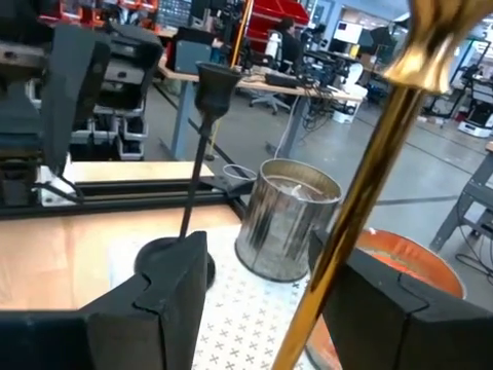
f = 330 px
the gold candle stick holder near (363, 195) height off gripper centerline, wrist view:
up 3.0 cm
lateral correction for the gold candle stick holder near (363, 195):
right 1.8 cm
